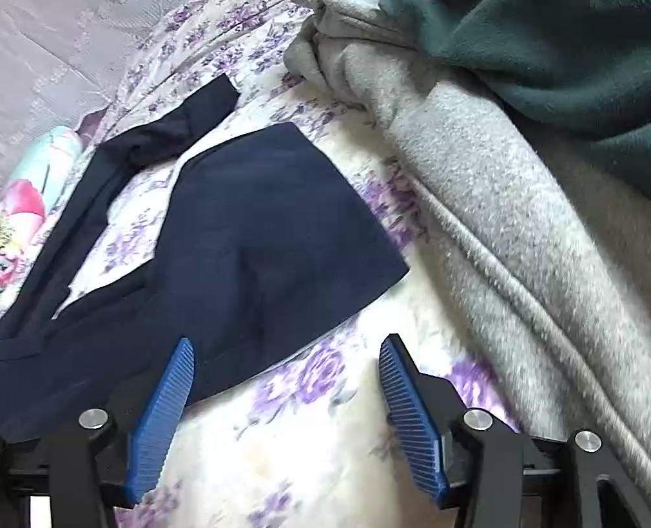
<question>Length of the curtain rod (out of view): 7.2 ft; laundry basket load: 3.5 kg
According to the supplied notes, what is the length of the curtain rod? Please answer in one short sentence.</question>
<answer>The curtain rod is 7.2 ft long.</answer>
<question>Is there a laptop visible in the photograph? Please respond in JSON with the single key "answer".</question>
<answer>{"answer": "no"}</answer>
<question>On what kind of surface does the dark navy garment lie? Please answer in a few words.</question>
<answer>On a floral-patterned fabric</answer>
<question>Okay, the surface at (609, 63) versus the surface at (237, 85): which one's closer to the camera?</question>
<answer>The surface at (609, 63).</answer>
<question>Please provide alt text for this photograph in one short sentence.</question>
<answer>Two black gripper fingers with blue ribbed pads are positioned near clothing spread on floral fabric.</answer>
<question>Which of the two, the surface at (34, 218) or the surface at (577, 319), is further from the camera?</question>
<answer>The surface at (34, 218).</answer>
